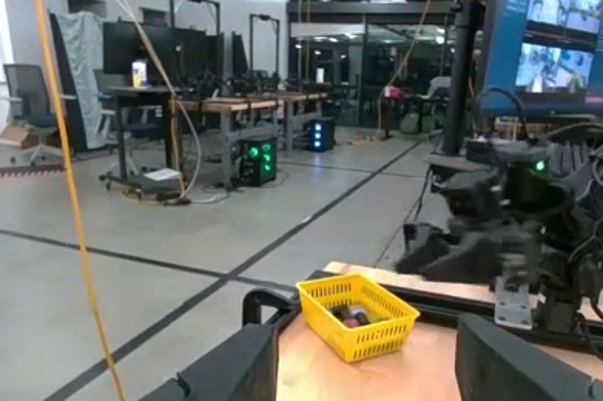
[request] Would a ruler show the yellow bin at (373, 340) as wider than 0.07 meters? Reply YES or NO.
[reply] YES
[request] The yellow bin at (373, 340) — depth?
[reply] 63.0 centimeters
